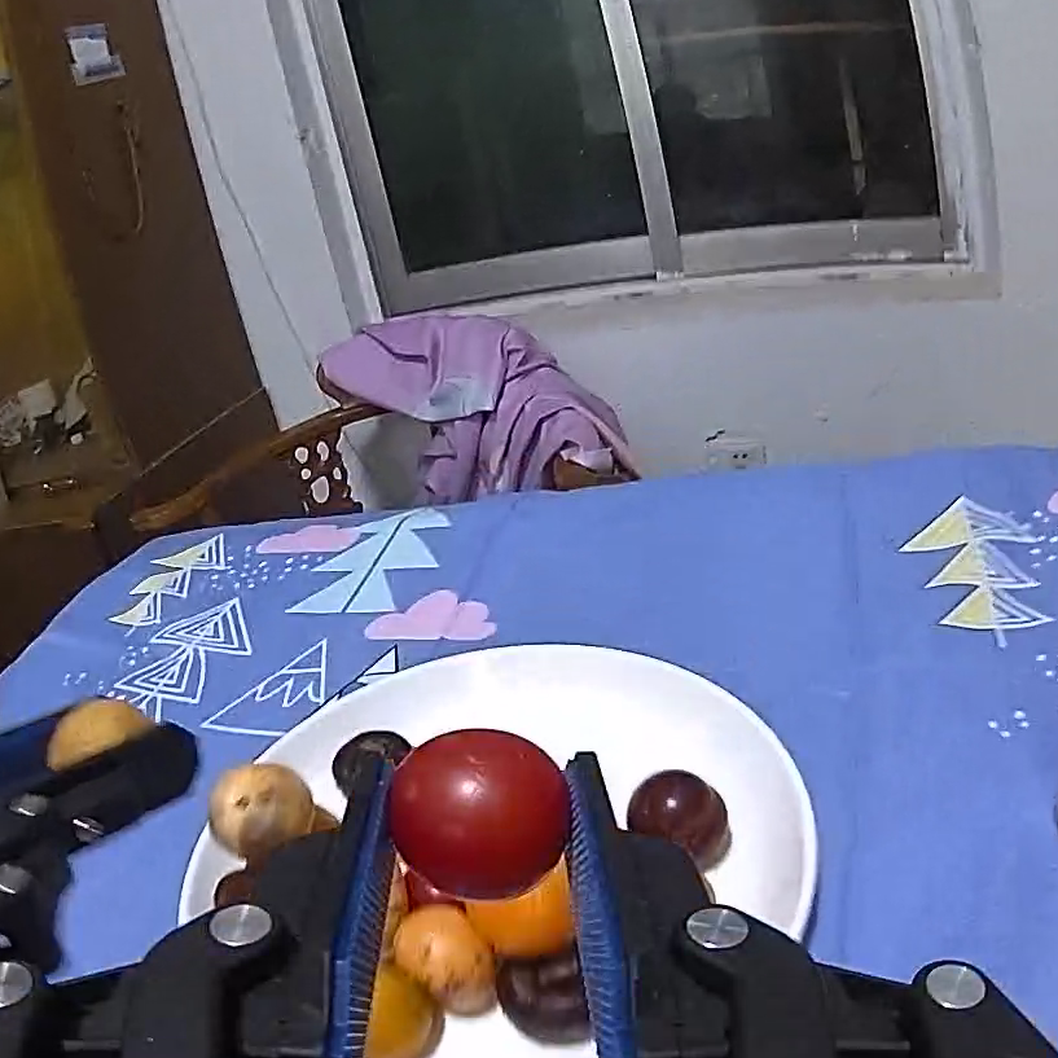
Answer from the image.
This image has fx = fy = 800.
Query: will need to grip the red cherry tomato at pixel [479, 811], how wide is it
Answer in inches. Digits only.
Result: 1.0
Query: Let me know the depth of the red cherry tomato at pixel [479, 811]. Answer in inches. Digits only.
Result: 4.1
